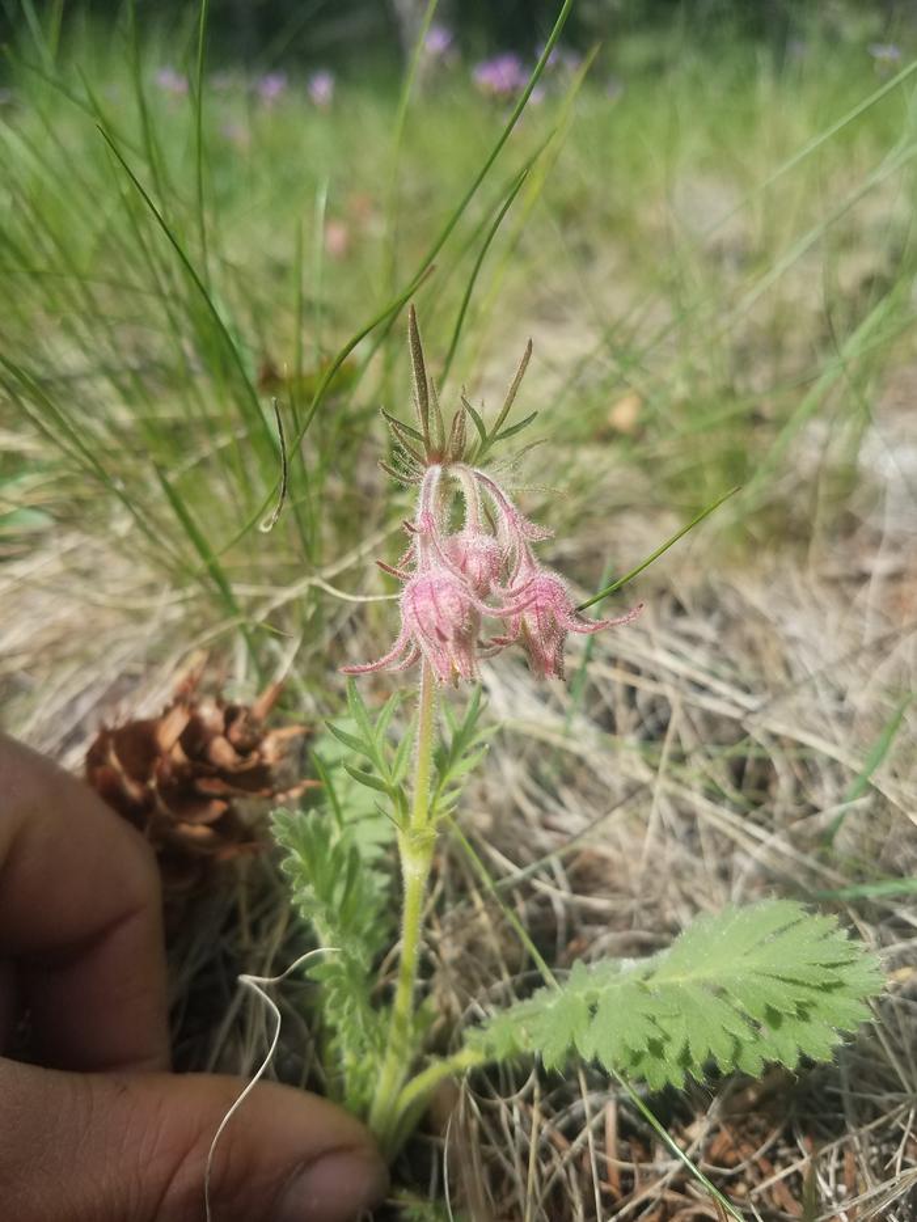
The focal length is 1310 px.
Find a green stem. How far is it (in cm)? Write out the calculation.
Location: (413, 921)
Endpoints: (385, 1149), (429, 666)
Apparent size = √((429 − 385)² + (1149 − 666)²) = 485 px
Actual size ≈ 6.0 cm
Distance = focal length × actual size ÷ apparent size = 1310 × 6.0 ÷ 485 = 16.2 cm
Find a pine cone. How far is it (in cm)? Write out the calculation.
Location: (197, 776)
Endpoints: (110, 804), (304, 731)
Apparent size = √((304 − 110)² + (804 − 731)²) = 207 px
Actual size ≈ 3.0 cm
Distance = focal length × actual size ÷ apparent size = 1310 × 3.0 ÷ 207 = 19.0 cm
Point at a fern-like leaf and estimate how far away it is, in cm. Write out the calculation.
Location: (702, 1002)
Endpoints: (470, 1041), (879, 971)
Apparent size = √((879 − 470)² + (1041 − 971)²) = 415 px
Actual size ≈ 4.9 cm
Distance = focal length × actual size ÷ apparent size = 1310 × 4.9 ÷ 415 = 15.5 cm
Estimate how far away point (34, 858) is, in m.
0.167
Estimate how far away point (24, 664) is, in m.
0.232
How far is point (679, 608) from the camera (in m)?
0.253
